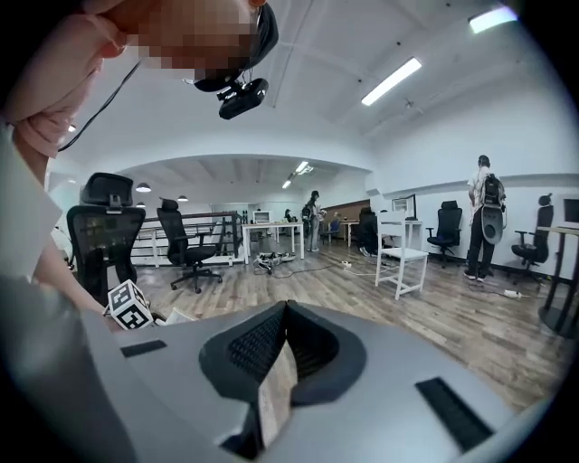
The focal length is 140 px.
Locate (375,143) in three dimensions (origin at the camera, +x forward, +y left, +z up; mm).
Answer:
(2950, -2361, 2494)

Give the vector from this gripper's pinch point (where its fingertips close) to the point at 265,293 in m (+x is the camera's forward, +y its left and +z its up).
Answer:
(1.274, 0.246, -0.576)

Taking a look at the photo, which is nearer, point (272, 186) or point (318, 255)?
point (318, 255)

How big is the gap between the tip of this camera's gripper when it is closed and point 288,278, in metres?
1.780

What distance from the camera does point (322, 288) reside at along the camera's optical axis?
1451 mm

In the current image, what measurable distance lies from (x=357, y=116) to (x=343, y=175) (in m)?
2.272

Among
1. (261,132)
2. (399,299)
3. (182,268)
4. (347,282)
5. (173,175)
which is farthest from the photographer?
(173,175)

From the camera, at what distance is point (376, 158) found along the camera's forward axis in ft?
10.043

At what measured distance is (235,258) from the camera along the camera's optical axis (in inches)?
98.75

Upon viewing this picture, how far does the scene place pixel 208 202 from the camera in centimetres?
489.8

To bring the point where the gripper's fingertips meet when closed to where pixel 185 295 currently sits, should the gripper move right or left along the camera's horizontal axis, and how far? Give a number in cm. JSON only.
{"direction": "left", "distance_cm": 113.2}

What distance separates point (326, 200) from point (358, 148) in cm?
297.3

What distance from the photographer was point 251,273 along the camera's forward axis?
1985 mm

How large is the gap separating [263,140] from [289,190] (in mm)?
3300

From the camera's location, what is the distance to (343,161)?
287.5 centimetres

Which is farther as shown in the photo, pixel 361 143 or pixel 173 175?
pixel 173 175

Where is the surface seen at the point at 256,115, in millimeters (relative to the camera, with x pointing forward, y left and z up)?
(2277, 684, 2494)

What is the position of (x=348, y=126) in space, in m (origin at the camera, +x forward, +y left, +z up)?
(2.831, -1.542, 2.819)

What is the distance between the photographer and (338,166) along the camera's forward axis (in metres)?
3.116

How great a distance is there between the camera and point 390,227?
1.153m

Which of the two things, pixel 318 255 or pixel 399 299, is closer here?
pixel 399 299

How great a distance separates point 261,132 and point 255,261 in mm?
2535

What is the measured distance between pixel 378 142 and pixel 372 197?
5.076 ft

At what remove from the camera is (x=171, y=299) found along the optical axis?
3.540ft

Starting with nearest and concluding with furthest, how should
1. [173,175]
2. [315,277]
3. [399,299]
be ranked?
[399,299] → [315,277] → [173,175]

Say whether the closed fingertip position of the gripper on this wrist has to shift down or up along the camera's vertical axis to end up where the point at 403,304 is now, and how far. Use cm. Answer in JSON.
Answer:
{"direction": "down", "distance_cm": 58.2}

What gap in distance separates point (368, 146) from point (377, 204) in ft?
5.445
